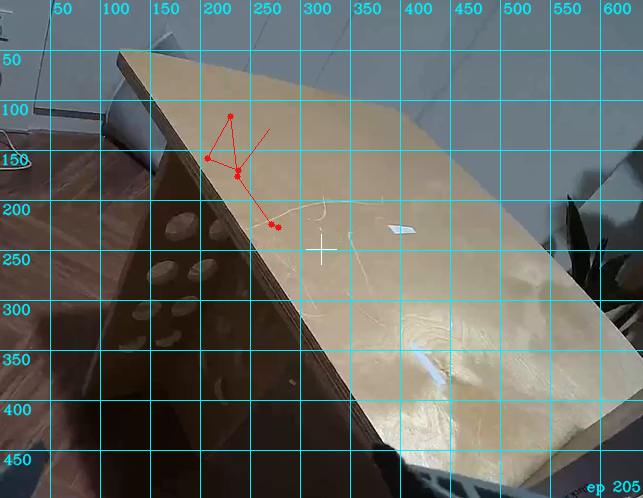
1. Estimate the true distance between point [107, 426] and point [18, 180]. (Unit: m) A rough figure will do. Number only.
0.9
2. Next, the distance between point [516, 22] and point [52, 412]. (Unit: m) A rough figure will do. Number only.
2.0
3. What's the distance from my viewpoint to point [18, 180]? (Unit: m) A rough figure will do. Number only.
1.4
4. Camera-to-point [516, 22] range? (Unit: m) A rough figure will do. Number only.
1.9
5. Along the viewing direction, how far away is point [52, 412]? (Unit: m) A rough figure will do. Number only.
0.9
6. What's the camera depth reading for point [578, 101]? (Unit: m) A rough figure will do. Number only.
1.8
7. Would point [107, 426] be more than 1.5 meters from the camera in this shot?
no
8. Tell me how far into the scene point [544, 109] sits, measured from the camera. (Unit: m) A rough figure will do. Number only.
1.9
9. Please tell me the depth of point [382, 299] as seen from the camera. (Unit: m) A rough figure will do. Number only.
0.5
